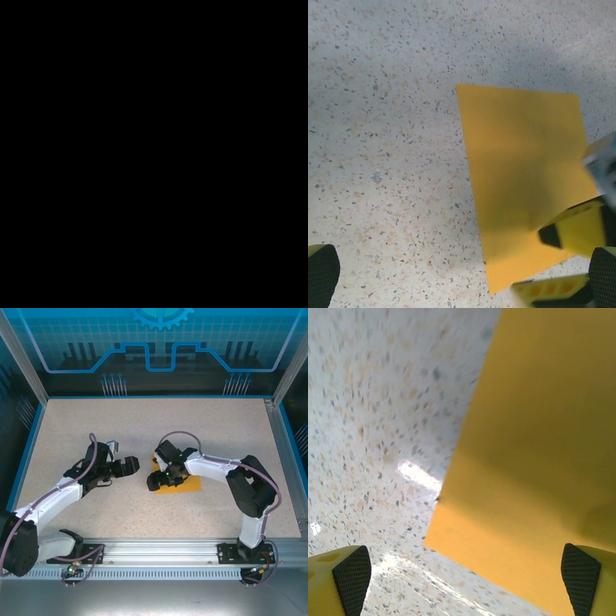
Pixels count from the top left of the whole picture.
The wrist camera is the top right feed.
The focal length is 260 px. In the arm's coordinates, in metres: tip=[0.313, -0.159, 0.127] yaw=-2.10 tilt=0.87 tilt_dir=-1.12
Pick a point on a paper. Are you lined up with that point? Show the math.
Paper: pixel (524, 169)
Where the gripper would land if lowered straight down: (373, 238)
Offset right in the image ~ 0.153 m
Offset up in the image ~ 0.067 m
Image right, in the arm's axes = (cos(yaw), sin(yaw)) = (cos(-2.10), sin(-2.10)) = (-0.505, -0.863)
Image up, in the arm's axes = (-sin(yaw), cos(yaw)) = (0.863, -0.505)
Move = offset right * image right + offset up * image up = 0.153 * (-0.505, -0.863) + 0.067 * (0.863, -0.505) = (-0.019, -0.166) m
Target = tip + move = (0.313, -0.159) + (-0.019, -0.166) = (0.294, -0.325) m
Length of the move = sqrt((-0.019)**2 + (-0.166)**2) = 0.167 m
Lined up (within 0.02 m)? 0.167 >= 0.02, so no
